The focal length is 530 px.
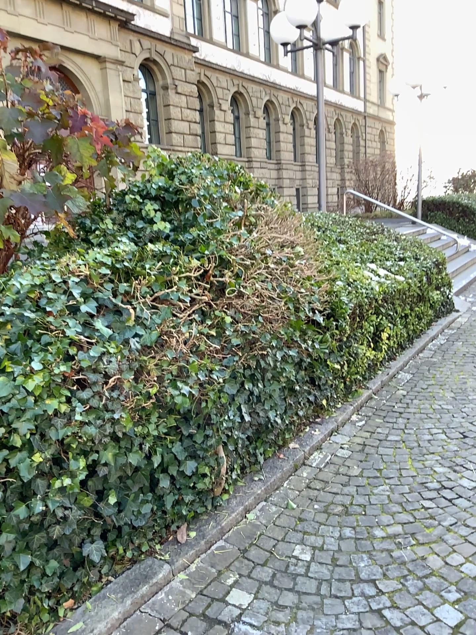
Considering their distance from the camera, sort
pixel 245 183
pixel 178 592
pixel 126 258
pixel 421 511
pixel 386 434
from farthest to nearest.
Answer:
1. pixel 245 183
2. pixel 386 434
3. pixel 421 511
4. pixel 126 258
5. pixel 178 592

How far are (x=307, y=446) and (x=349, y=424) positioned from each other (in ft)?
1.64

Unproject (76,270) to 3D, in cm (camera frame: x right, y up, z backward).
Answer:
(-70, 18, -231)

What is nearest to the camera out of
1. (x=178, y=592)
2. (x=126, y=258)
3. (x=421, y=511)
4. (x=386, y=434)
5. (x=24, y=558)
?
(x=24, y=558)

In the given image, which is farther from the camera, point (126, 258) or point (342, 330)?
point (342, 330)

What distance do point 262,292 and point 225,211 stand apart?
591 mm

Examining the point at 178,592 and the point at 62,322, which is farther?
the point at 178,592

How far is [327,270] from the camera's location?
4352 millimetres

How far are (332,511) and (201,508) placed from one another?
70cm

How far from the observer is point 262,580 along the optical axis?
91.3 inches

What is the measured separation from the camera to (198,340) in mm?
2709

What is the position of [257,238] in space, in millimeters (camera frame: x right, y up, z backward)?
(138, 478, -3473)

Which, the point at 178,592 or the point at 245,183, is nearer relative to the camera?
the point at 178,592

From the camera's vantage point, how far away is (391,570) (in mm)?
2330

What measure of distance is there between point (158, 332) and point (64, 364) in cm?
54

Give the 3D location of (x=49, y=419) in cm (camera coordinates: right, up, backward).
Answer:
(-70, -41, -197)

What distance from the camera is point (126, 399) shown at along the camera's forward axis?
2.27 m

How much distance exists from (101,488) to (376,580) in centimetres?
126

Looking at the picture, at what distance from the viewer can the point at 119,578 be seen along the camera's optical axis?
7.39ft

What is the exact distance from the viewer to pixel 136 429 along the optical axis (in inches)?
93.0

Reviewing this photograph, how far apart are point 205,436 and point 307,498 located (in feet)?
2.24

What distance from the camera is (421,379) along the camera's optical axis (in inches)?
181

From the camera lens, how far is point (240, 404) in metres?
3.06
